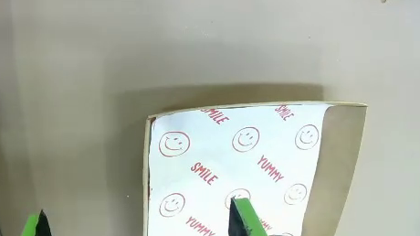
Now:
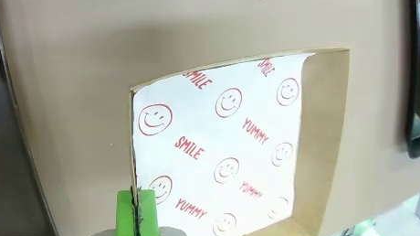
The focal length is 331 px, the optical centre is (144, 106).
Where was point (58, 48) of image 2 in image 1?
[61, 22]
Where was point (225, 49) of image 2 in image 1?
[328, 69]
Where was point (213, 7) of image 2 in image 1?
[324, 1]
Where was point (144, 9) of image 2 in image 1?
out of view
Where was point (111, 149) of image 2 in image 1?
[127, 203]
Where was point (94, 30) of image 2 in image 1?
[131, 0]
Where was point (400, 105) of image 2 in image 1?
out of view
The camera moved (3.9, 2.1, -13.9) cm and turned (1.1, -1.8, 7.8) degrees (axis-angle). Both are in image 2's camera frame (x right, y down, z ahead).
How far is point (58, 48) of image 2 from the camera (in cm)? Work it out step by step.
Match in image 1: (61, 22)
Lens distortion: small
With the camera's turn undone = (61, 22) rotated by (-1.1, 1.8, -7.8) degrees = (62, 41)
Shift in y = 41 - 48 = -7 px, too small to triangulate
Depth by eye ≈ 30.8 cm
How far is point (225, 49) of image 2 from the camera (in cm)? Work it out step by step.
Match in image 1: (328, 69)
Lens distortion: too large to triangulate
Depth by eye ≈ 32.8 cm
